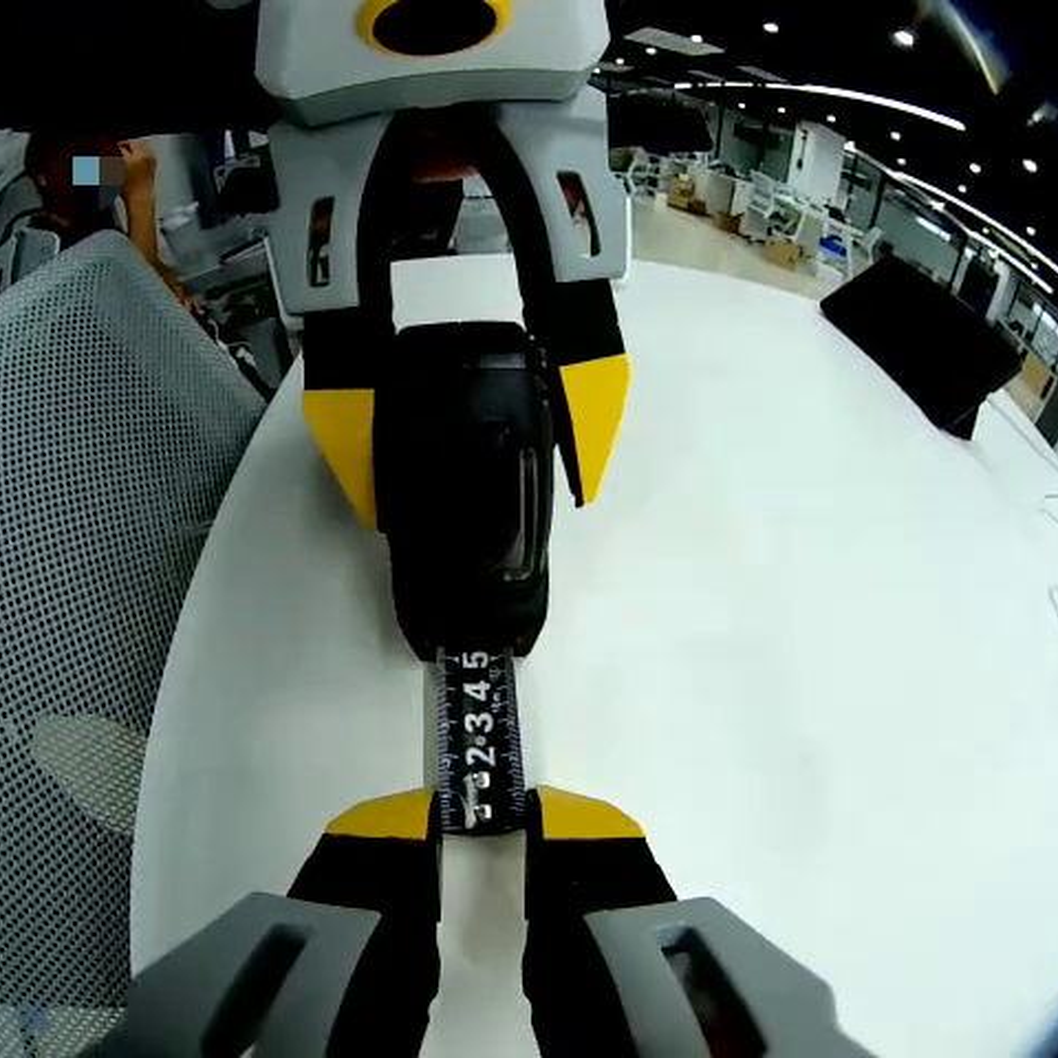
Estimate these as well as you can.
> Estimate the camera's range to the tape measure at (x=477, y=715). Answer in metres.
0.128 m
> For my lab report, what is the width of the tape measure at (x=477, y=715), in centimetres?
2.3 cm
